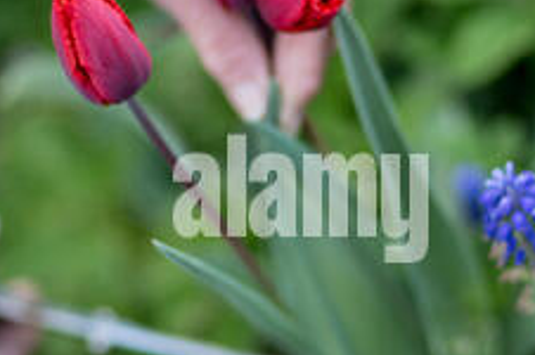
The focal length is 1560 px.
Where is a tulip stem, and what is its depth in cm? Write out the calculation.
Location: (200, 197)
Edge pixels: (131, 100), (275, 299)
Apparent size = sqrt((275 - 131)**2 + (299 - 100)**2) = 246 px
Real size ~ 9.1 cm
Depth = focal length * real size / apparent size = 1560 * 9.1 / 246 = 57.7 cm
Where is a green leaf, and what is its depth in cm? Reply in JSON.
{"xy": [443, 235], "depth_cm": 64.9}
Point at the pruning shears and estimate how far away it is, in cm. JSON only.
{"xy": [57, 315], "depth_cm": 74.9}
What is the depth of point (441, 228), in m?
0.65
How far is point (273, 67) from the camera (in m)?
0.62
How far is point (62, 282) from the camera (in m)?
0.90
